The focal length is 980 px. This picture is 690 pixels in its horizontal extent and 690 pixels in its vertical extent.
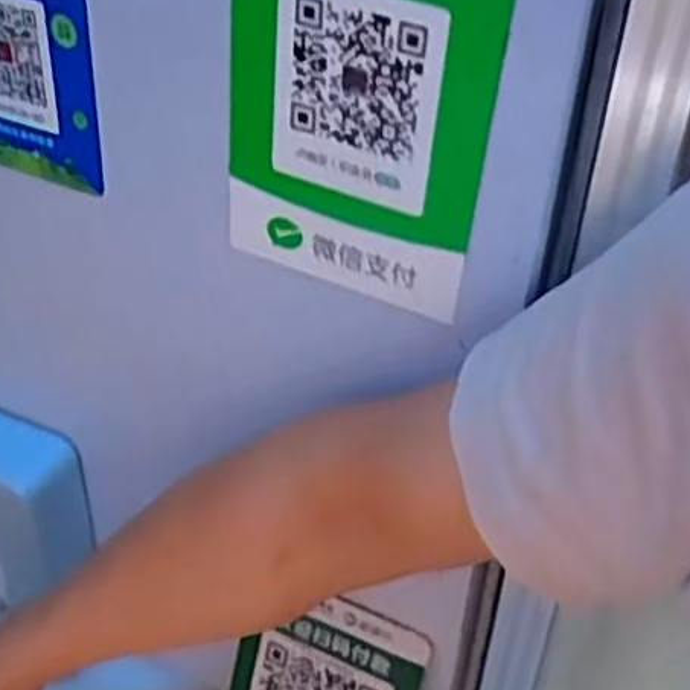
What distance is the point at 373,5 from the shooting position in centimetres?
39.3

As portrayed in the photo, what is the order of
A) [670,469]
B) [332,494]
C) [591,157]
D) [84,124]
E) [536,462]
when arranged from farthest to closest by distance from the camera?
1. [84,124]
2. [332,494]
3. [591,157]
4. [536,462]
5. [670,469]

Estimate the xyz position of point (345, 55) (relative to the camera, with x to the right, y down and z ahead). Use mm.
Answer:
(0, -121, 411)

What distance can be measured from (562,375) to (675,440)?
57 millimetres

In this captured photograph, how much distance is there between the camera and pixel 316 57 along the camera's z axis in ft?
1.37

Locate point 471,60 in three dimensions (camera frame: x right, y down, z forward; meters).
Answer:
(0.050, -0.112, 0.384)

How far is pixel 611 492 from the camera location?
297 millimetres

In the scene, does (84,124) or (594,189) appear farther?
(84,124)

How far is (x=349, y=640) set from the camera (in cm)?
59.0

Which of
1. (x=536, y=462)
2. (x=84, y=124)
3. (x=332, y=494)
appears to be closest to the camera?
(x=536, y=462)

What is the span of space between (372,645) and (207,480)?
0.588 feet

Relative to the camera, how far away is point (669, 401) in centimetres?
26.6

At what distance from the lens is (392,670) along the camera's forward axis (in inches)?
23.25

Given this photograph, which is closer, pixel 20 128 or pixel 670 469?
pixel 670 469

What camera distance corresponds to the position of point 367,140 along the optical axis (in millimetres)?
425

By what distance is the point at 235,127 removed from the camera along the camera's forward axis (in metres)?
0.46

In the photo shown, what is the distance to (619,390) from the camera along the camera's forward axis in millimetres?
287

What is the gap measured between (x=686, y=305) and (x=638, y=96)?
131 mm

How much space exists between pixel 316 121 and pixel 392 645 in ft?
1.04

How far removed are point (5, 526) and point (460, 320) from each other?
0.38m

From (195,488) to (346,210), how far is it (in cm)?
15.4

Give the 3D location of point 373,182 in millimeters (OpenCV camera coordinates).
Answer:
(13, -72, 432)
